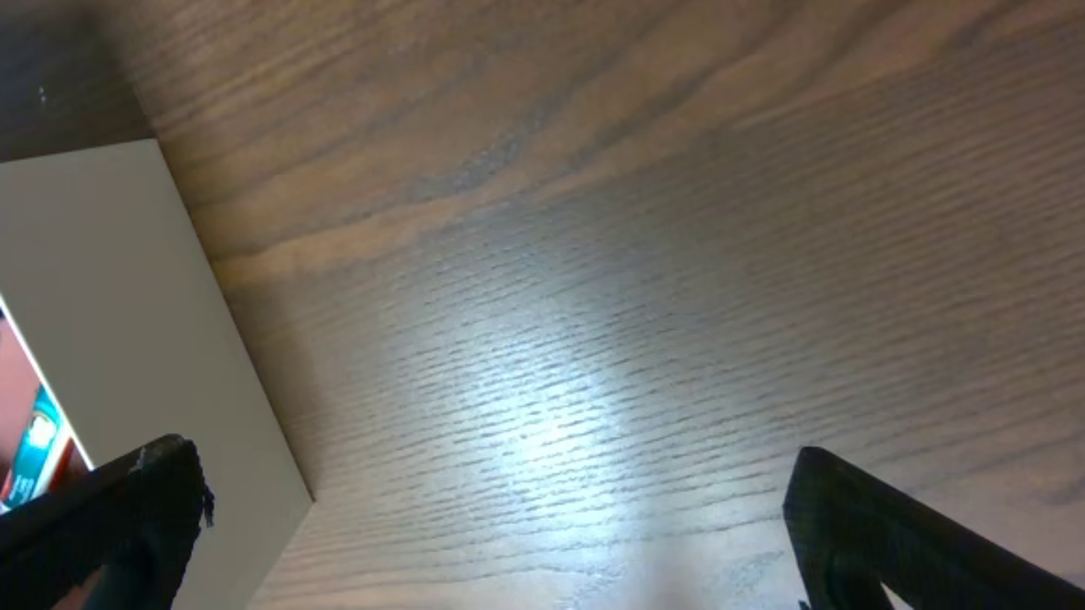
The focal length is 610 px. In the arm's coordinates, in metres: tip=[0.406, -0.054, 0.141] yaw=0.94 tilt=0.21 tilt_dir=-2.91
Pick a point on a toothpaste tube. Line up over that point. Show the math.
Toothpaste tube: at (44, 453)
Going straight down, the gripper lands at: (552, 248)
Offset right in the picture: about -0.245 m
Offset up in the picture: about -0.112 m
Picture right, in the arm's axes = (cos(yaw), sin(yaw)) = (cos(0.94), sin(0.94)) = (0.590, 0.808)
Picture up, in the arm's axes = (-sin(yaw), cos(yaw)) = (-0.808, 0.590)
Move = offset right * picture right + offset up * picture up = -0.245 * (0.590, 0.808) + (-0.112) * (-0.808, 0.590) = (-0.054, -0.264) m
Goal = tip + move = (0.406, -0.054) + (-0.054, -0.264) = (0.352, -0.318) m
Length of the move = sqrt((-0.054)^2 + (-0.264)^2) = 0.269 m
Lined up before the move (within 0.02 m)? 0.269 >= 0.02, so no
